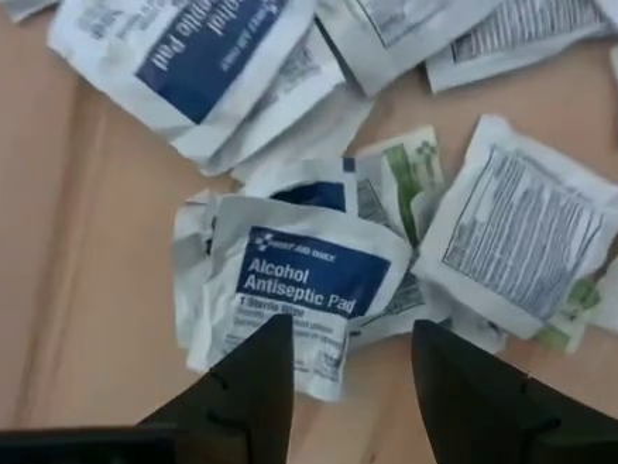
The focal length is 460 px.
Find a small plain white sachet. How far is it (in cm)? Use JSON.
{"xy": [531, 216], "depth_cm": 11.7}
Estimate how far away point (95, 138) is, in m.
0.113
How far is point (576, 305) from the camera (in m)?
0.121
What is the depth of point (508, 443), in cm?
6.4
